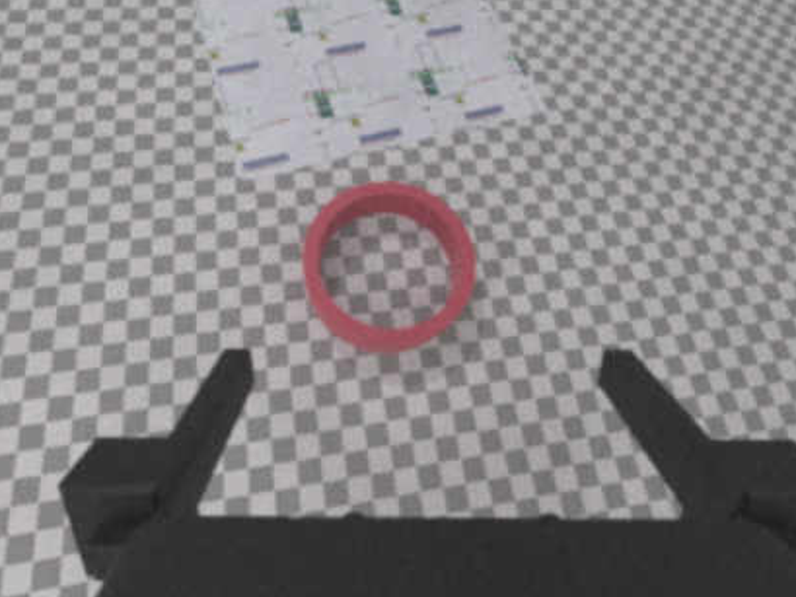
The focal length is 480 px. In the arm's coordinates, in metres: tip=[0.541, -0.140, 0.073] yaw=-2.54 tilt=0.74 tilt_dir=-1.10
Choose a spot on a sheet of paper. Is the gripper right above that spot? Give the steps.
Sheet of paper: pixel (341, 20)
Going straight down, the gripper lands at: (387, 397)
Offset right in the picture ≈ -0.034 m
Offset up in the picture ≈ 0.258 m
Picture right, in the arm's axes = (cos(yaw), sin(yaw)) = (cos(-2.54), sin(-2.54)) = (-0.824, -0.566)
Picture up, in the arm's axes = (-sin(yaw), cos(yaw)) = (0.566, -0.824)
Move = offset right × picture right + offset up × picture up = -0.034 × (-0.824, -0.566) + 0.258 × (0.566, -0.824) = (0.174, -0.193) m
Goal = tip + move = (0.541, -0.140) + (0.174, -0.193) = (0.715, -0.333) m
Distance to move = √(0.174² + (-0.193)²) = 0.260 m
Lined up (within 0.02 m)? 0.260 ≥ 0.02, so no
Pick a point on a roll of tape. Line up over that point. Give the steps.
Roll of tape: pixel (409, 209)
Going straight down, the gripper lands at: (387, 397)
Offset right in the picture ≈ 0.011 m
Offset up in the picture ≈ 0.105 m
Picture right, in the arm's axes = (cos(yaw), sin(yaw)) = (cos(-2.54), sin(-2.54)) = (-0.824, -0.566)
Picture up, in the arm's axes = (-sin(yaw), cos(yaw)) = (0.566, -0.824)
Move = offset right × picture right + offset up × picture up = 0.011 × (-0.824, -0.566) + 0.105 × (0.566, -0.824) = (0.050, -0.093) m
Goal = tip + move = (0.541, -0.140) + (0.050, -0.093) = (0.591, -0.233) m
Distance to move = √(0.050² + (-0.093)²) = 0.106 m
Lined up already (within 0.02 m)? 0.106 ≥ 0.02, so no
